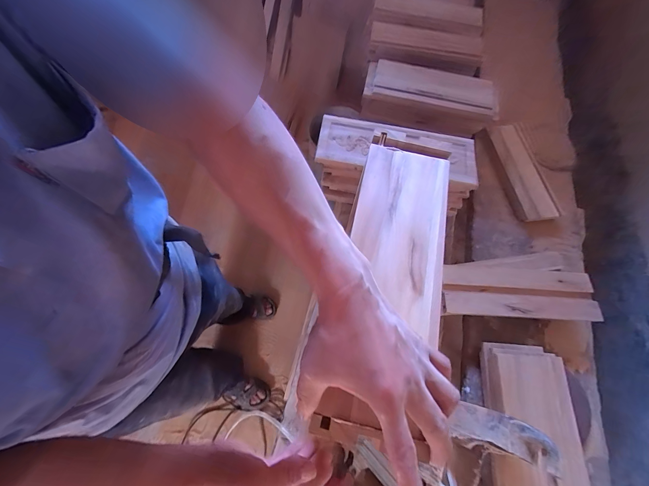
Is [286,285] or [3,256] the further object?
[286,285]

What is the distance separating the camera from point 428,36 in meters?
0.98

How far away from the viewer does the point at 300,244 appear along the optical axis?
0.24 meters

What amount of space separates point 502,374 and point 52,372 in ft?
2.24

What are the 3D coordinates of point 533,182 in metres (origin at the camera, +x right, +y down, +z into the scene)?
(0.639, -0.186, 0.857)

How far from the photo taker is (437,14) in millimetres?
1009

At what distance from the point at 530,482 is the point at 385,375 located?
552 millimetres

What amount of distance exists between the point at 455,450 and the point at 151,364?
23.21 inches

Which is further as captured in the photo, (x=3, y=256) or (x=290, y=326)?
(x=290, y=326)

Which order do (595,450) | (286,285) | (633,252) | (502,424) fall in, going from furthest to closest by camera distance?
(286,285), (633,252), (595,450), (502,424)

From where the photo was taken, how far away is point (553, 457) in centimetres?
40.8

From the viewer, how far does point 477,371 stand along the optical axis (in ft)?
2.12

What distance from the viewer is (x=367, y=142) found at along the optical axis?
2.176 ft

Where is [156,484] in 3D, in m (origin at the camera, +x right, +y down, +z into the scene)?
(-0.165, 0.238, 0.276)

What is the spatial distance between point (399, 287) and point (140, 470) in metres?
0.32

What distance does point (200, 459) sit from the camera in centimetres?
29.7

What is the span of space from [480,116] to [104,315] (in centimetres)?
89.9

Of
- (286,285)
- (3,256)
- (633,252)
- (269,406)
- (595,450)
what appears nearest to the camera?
(3,256)

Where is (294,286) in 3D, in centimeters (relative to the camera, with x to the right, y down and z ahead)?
(-15.4, 22.1, 141.9)

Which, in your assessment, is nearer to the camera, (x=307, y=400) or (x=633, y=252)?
(x=307, y=400)

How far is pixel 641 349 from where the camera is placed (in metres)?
0.69

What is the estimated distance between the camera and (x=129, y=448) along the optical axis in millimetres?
302

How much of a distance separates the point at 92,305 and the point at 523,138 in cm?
116.9
